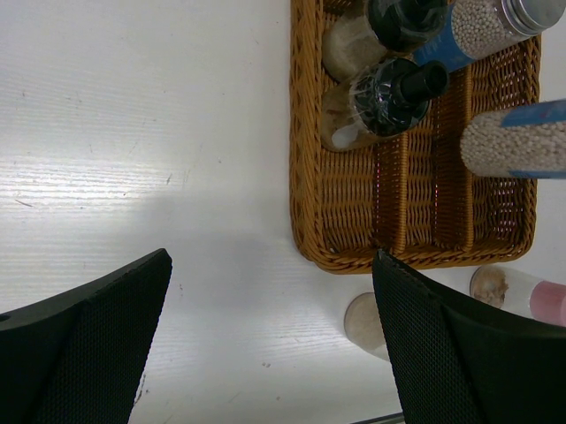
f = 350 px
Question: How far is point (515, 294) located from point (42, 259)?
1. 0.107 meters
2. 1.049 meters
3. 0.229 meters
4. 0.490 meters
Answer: 4.

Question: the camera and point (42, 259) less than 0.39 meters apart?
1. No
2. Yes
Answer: 2.

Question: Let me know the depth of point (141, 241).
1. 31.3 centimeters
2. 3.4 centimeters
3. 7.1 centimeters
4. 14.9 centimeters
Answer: 1.

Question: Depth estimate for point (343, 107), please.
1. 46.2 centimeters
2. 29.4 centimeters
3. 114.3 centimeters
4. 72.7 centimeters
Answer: 2.

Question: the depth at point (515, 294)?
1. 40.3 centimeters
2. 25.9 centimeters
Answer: 1.

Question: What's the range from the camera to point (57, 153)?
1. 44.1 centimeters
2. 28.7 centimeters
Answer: 2.

